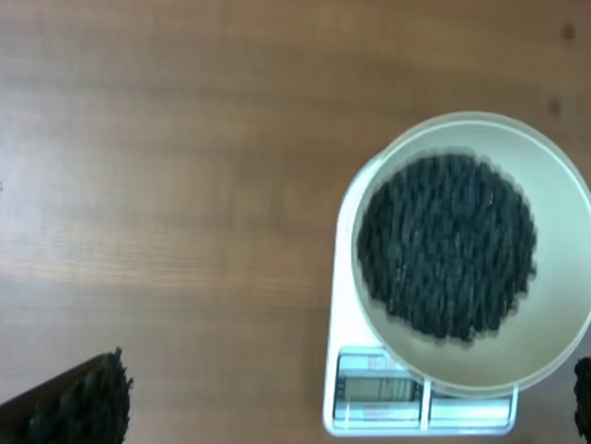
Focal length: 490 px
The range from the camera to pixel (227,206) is 37 centimetres.
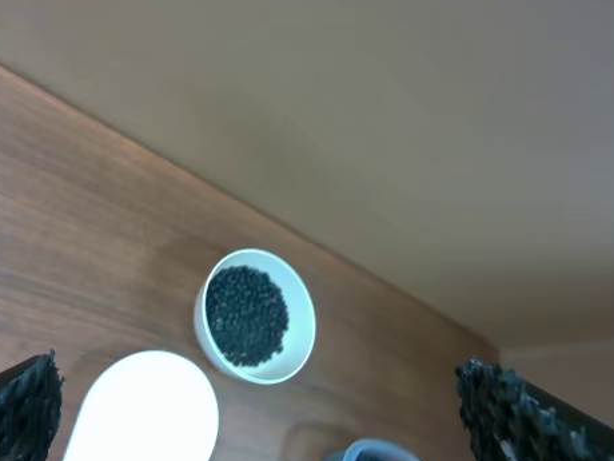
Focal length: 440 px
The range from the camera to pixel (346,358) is 70 centimetres.
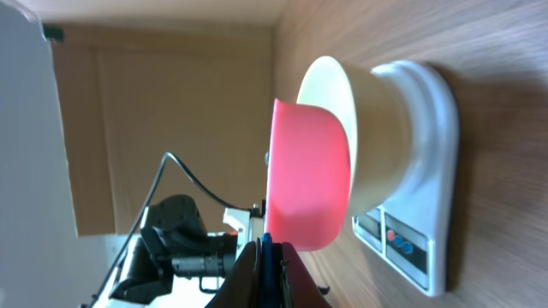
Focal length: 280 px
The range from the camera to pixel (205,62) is 96 centimetres.
